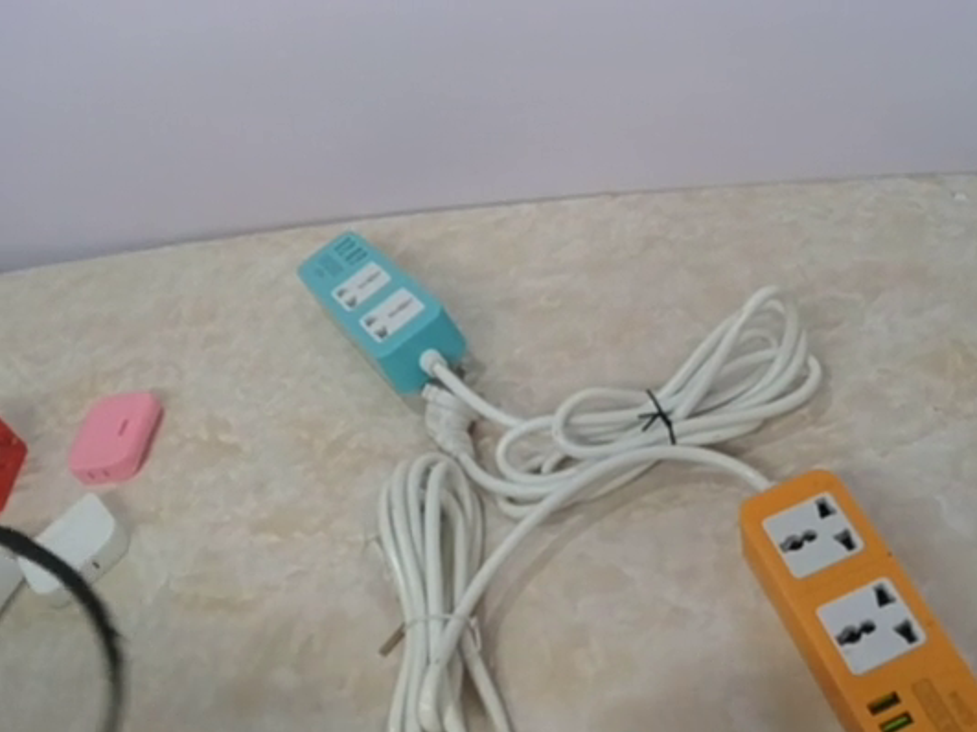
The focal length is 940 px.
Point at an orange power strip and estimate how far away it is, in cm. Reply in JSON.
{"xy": [920, 718], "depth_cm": 33.5}
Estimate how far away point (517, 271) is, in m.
0.605
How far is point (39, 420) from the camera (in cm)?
63.8
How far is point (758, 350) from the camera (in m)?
0.502
